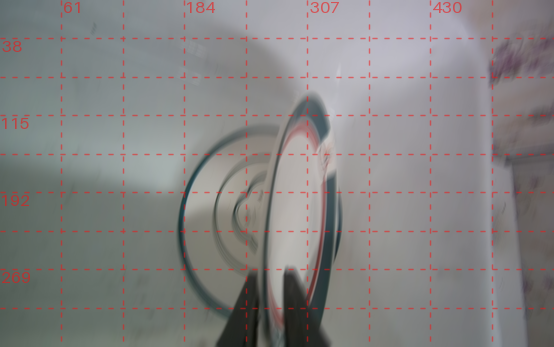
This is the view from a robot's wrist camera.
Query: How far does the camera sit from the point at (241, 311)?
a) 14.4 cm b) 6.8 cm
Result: b) 6.8 cm
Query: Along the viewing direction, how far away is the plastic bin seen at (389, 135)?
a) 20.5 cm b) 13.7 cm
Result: a) 20.5 cm
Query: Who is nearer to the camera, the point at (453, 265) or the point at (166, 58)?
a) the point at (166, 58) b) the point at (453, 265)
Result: b) the point at (453, 265)
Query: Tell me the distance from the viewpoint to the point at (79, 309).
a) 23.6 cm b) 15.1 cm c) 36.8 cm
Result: b) 15.1 cm
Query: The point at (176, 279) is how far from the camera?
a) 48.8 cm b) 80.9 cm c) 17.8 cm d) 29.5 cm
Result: c) 17.8 cm
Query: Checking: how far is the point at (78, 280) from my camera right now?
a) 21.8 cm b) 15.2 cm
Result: b) 15.2 cm
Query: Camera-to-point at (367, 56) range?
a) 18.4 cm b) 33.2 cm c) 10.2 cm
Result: a) 18.4 cm
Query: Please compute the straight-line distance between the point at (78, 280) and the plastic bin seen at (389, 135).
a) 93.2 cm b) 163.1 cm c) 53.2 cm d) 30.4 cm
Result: d) 30.4 cm
